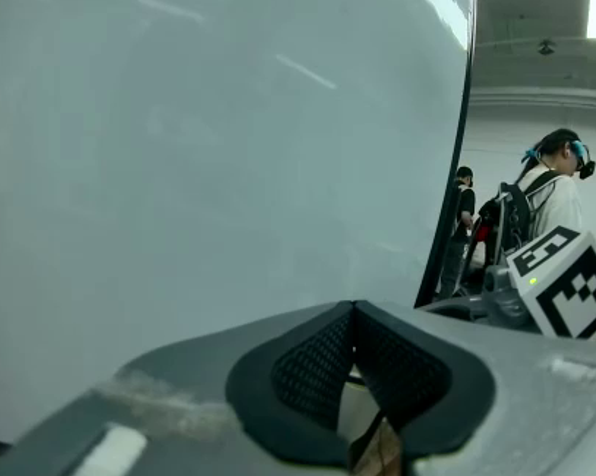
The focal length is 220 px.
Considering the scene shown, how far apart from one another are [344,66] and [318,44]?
2.9 centimetres

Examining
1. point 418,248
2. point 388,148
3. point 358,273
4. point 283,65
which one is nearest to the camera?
point 283,65

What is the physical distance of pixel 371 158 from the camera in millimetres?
187

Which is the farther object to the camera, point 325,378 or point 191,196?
point 191,196

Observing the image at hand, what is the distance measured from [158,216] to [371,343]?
0.126m

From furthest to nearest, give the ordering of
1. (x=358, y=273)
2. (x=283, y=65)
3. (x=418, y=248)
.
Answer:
(x=418, y=248)
(x=358, y=273)
(x=283, y=65)

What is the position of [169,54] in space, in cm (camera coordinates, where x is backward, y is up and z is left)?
(-8.8, 9.1, 7.5)

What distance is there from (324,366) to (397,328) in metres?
0.034

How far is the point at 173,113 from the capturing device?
0.103 meters

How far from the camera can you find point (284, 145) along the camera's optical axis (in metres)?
0.142

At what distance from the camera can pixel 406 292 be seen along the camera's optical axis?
30.3 centimetres

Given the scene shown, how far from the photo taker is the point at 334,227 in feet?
0.626

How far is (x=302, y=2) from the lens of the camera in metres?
0.102

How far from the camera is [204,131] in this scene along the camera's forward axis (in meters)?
0.115

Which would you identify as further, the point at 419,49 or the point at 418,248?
the point at 418,248

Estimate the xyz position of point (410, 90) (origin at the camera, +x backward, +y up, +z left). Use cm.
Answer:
(-18.3, 15.9, -12.0)

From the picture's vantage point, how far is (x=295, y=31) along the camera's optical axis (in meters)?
0.111

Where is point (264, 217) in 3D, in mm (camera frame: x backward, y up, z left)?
(-154, 14, 23)

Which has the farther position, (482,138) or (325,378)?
(482,138)

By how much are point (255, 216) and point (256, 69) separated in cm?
9.5

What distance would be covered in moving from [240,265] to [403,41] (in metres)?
0.266

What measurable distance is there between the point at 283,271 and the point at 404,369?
0.118 metres

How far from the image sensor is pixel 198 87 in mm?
103
